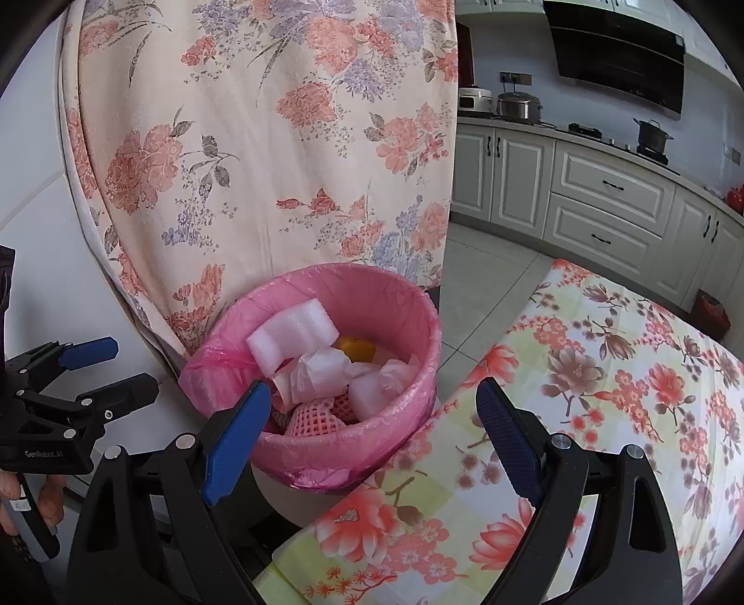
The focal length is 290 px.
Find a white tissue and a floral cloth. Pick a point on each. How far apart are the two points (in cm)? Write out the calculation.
White tissue: pixel (298, 330), depth: about 31.2 cm
Floral cloth: pixel (610, 370), depth: about 25.9 cm
Difference across the image: about 38.1 cm
Depth difference = 31.2 - 25.9 = 5.3 cm
Total distance = sqrt(difference across the image^2 + depth difference^2) = sqrt(38.1^2 + 5.3^2) = 38.5 cm
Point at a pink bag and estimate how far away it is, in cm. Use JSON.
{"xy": [370, 303], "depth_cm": 36.5}
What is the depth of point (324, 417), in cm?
30.0
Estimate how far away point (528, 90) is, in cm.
138.4
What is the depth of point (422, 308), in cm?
28.2
